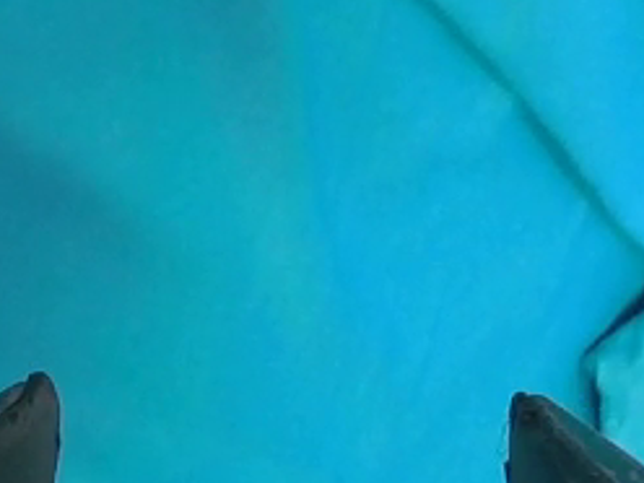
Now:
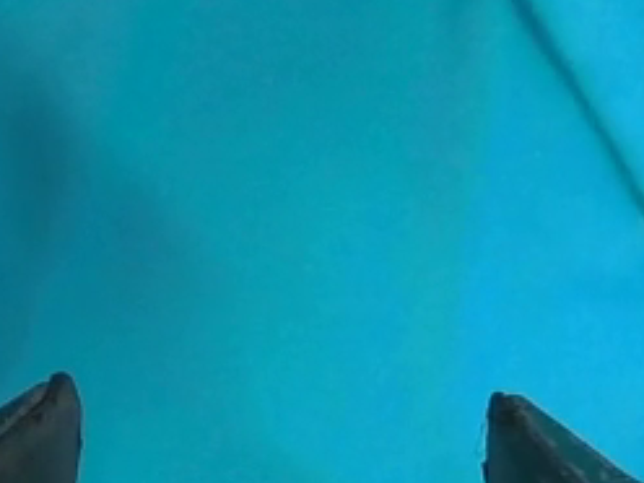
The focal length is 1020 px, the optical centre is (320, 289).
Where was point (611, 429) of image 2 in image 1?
[510, 299]
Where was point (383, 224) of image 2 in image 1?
[202, 156]
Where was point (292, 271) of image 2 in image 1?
[113, 230]
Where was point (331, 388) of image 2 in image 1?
[195, 336]
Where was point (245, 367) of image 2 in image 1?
[92, 340]
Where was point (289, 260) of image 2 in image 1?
[107, 220]
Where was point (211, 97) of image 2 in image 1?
out of view
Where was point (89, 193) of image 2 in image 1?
out of view
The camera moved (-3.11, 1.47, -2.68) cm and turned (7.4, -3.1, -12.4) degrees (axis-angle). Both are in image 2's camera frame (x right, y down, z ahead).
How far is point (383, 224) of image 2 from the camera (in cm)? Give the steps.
Match in image 1: (202, 156)
Lens distortion: small
With the camera's turn undone = (202, 156) rotated by (-7.4, 3.1, 12.4) degrees = (275, 272)
Parallax in x = 275 − 383 = -108 px
Pixels from centre = 275 − 320 = -45 px
Depth = (focal length × move right − pixels from centre × move ahead) ÷ parallax = (1020 × (-3.11) − (-45) × (-2.68)) ÷ (-108) = (-3172.2 − 120.6) ÷ (-108) = -3292.8 ÷ (-108) = 30.5 cm
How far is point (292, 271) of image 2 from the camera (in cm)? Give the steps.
Match in image 1: (113, 230)
Lens distortion: small
With the camera's turn undone = (113, 230) rotated by (-7.4, 3.1, 12.4) degrees = (173, 324)
Parallax in x = 173 − 292 = -119 px
Pixels from centre = 173 − 320 = -147 px
Depth = (focal length × move right − pixels from centre × move ahead) ÷ parallax = (1020 × (-3.11) − (-147) × (-2.68)) ÷ (-119) = (-3172.2 − 393.96) ÷ (-119) = -3566.16 ÷ (-119) = 30.0 cm
